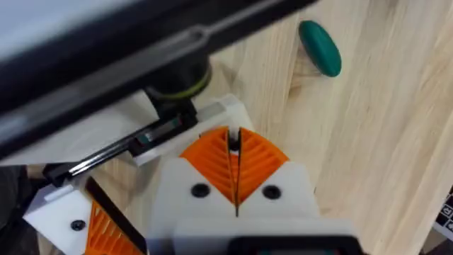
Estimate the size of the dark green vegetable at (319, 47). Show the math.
Actual span ≈ 9.1 cm
Edge pixels: (302, 21), (338, 75)
Span in pixels = √((338 - 302)² + (75 - 21)²) = 65 px
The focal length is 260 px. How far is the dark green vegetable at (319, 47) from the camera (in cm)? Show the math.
Depth = focal length · actual span / span in pixels = 260 · 9.1 / 65 = 36.4 cm
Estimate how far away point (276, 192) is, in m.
0.115
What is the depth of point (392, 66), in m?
0.410
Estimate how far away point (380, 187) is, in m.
0.500
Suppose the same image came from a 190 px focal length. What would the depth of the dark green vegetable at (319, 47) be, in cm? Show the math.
Depth = focal length · actual span / span in pixels = 190 · 9.1 / 65 = 26.6 cm
